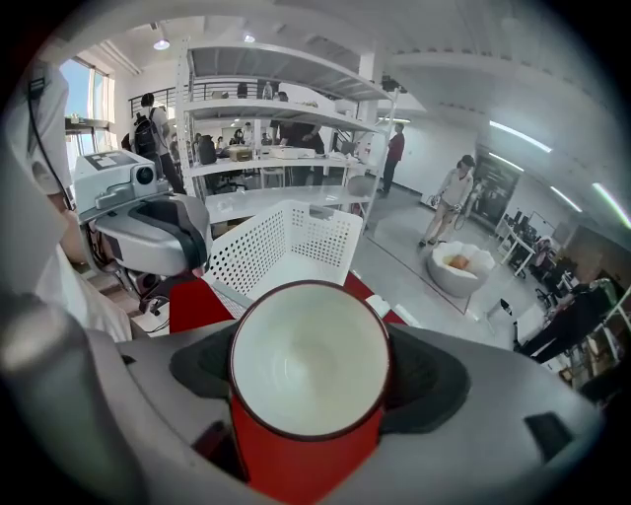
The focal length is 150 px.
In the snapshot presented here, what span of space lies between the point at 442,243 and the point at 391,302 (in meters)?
1.34

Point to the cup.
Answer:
(307, 350)

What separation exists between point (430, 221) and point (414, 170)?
7.844 feet

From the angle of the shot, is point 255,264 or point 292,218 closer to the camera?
point 255,264

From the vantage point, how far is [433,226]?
214.7 centimetres

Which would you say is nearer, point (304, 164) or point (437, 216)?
point (304, 164)

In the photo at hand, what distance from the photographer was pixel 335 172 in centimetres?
450.6

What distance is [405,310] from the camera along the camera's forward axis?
1345 mm

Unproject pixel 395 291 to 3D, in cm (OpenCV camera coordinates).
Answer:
(92.7, 45.6, 152.5)

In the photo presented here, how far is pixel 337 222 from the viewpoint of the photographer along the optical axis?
0.45 m

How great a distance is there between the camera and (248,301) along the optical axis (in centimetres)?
18.0

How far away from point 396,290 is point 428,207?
4.54 metres

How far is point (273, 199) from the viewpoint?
1407 millimetres

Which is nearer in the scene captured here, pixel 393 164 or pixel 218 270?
pixel 218 270

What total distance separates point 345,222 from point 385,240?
85.44 inches

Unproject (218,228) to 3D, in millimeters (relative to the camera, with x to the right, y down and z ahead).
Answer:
(-1085, -260, 1513)

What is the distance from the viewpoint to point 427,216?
356.1cm

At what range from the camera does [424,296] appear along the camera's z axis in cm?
147.4
